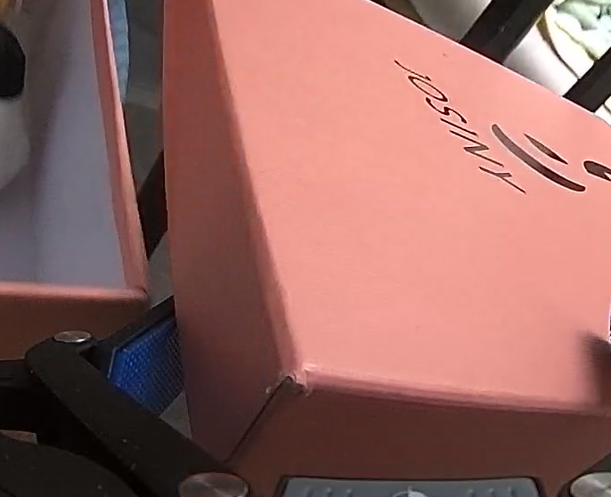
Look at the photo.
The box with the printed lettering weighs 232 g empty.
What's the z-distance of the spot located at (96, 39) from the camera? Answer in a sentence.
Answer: It's roughly 21.9 cm from the lens.
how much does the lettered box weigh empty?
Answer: 232 g
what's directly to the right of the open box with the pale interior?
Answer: another box, with lettering on it
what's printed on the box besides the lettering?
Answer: a dark curved logo
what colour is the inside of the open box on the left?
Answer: It's a pale greyish white.
